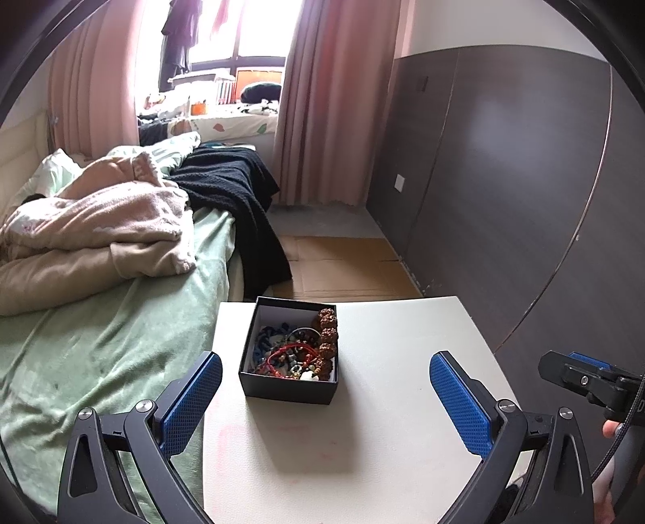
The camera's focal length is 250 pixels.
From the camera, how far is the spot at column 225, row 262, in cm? 51.3 centimeters
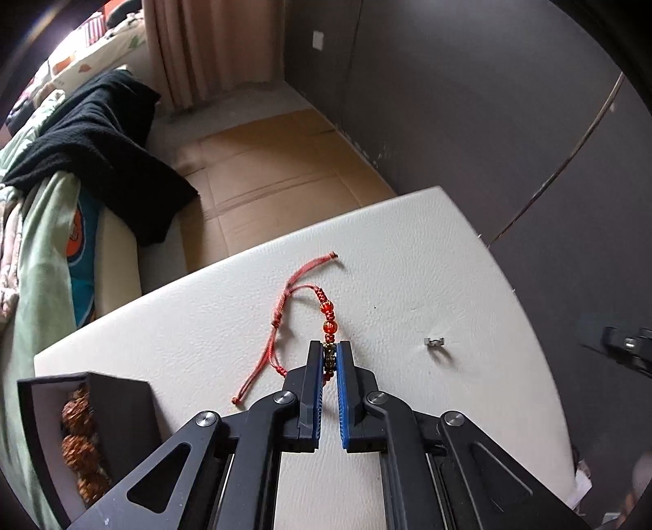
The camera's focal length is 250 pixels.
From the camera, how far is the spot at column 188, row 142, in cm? 84.3 centimeters
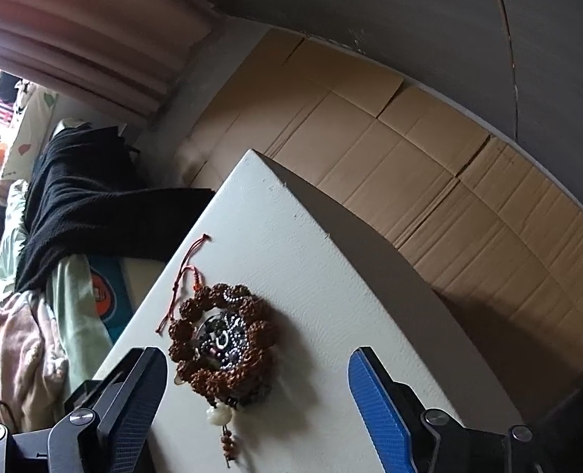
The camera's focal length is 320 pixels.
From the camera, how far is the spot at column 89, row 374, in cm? 43.0 centimeters
